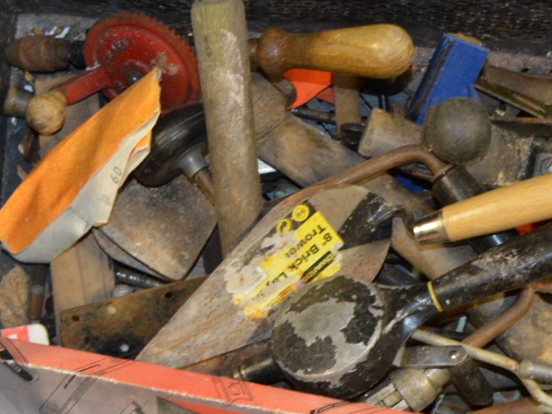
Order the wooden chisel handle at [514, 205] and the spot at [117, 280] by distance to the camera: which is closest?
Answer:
Looks like the wooden chisel handle at [514, 205].
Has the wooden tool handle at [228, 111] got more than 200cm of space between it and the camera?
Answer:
No
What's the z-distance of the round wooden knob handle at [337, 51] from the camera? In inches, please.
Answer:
About 31.7in from the camera.
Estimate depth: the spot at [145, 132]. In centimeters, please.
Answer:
Estimated at 80.6cm.
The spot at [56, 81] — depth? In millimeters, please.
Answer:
It's about 892mm away.
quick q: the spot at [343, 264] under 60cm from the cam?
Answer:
No
